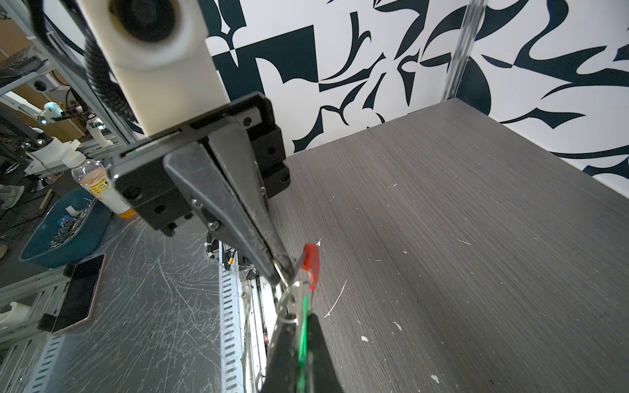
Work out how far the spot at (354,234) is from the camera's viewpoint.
Around 0.494 meters.
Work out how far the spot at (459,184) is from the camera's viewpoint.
Around 0.529 meters.
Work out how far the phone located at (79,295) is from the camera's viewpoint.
Around 0.507 meters.
